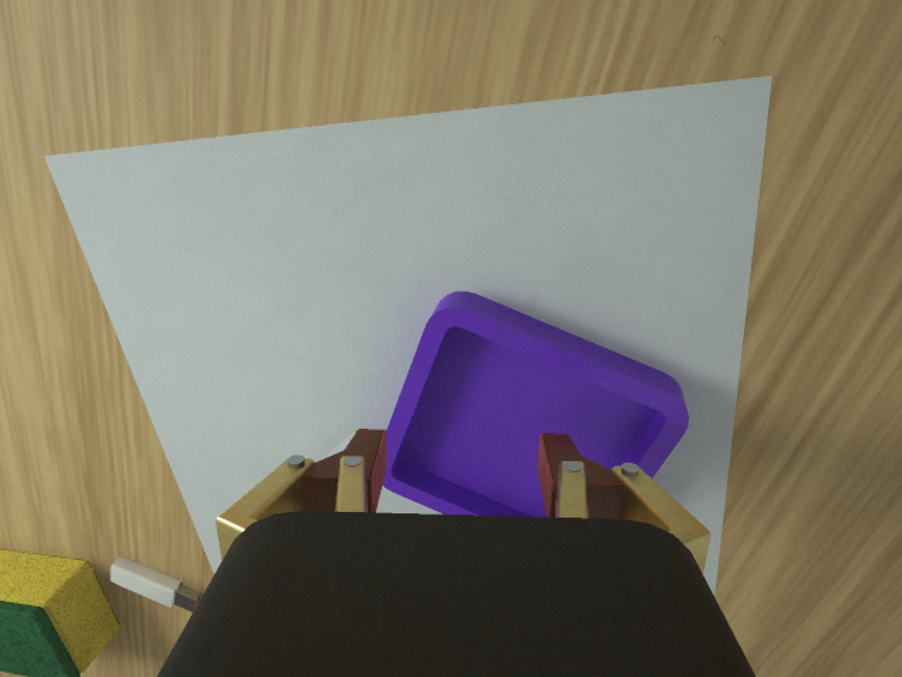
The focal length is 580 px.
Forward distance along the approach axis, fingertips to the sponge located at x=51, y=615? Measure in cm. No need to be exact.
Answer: 7 cm
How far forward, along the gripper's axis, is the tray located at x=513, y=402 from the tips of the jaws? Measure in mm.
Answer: 39 mm
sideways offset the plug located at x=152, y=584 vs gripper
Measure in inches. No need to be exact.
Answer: 6 in left
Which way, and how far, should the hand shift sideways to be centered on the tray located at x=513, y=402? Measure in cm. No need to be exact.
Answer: 2 cm right
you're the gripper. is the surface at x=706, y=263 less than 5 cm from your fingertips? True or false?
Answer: false
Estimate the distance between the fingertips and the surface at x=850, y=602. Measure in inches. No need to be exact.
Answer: 7 in
